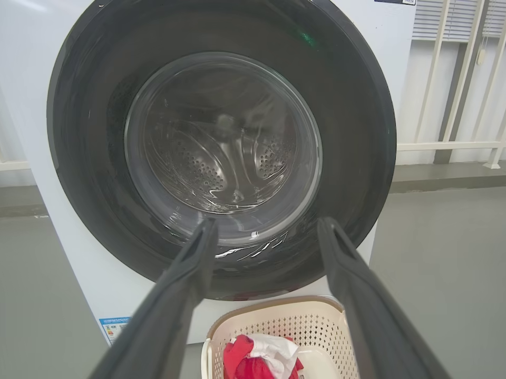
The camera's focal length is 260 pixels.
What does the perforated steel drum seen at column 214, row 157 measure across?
About 321 mm.

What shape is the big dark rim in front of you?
The big dark rim is round.

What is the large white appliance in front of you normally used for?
Washing clothes

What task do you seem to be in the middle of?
Doing laundry

